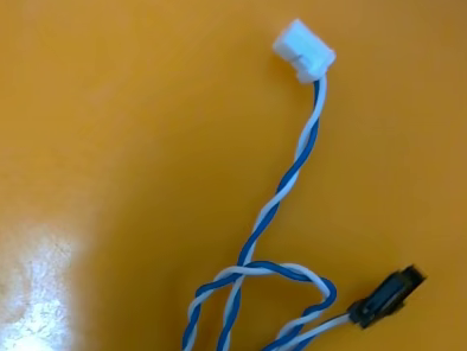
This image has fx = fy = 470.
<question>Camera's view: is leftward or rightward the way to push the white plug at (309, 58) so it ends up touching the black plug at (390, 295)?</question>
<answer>rightward</answer>
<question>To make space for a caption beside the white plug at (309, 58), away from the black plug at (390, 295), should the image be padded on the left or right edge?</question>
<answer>left</answer>
